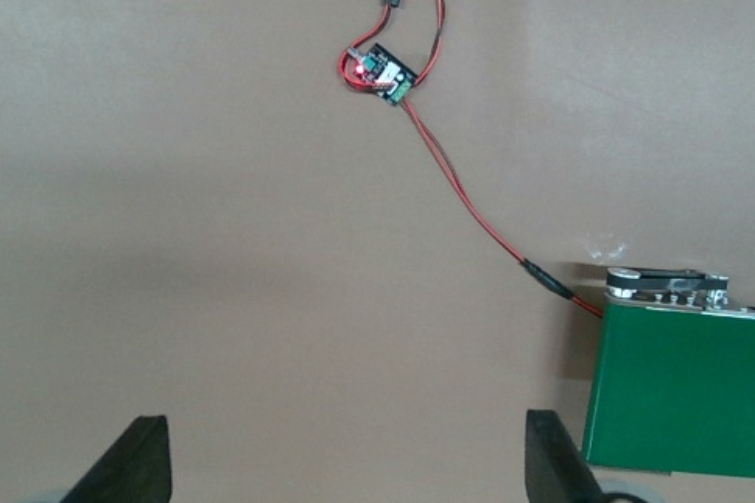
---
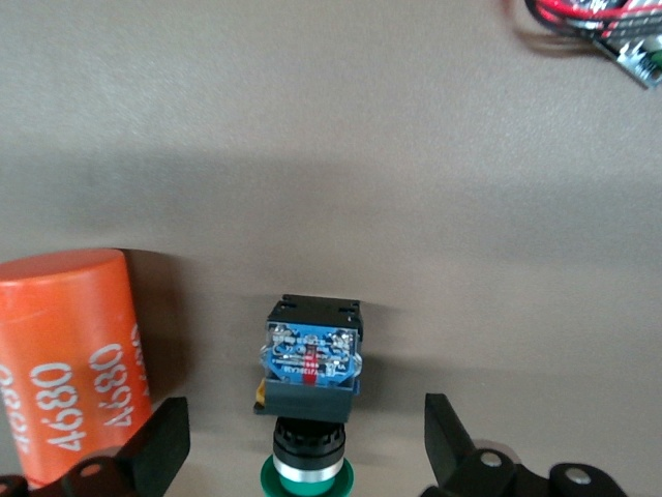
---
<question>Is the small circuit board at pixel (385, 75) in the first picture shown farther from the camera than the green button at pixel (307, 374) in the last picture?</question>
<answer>yes</answer>
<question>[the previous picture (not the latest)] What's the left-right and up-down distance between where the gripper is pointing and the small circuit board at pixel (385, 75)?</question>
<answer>right: 0.6 centimeters, up: 13.8 centimeters</answer>
